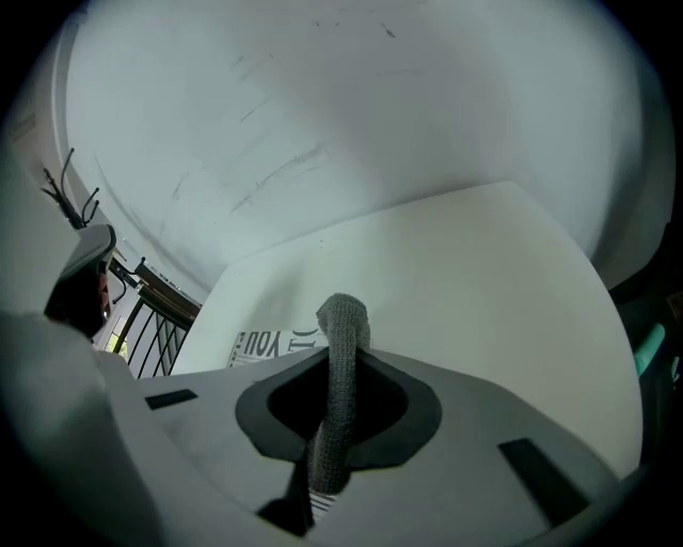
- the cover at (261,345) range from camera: 16 cm
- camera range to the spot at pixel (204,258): 51 cm
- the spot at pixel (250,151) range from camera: 23 cm
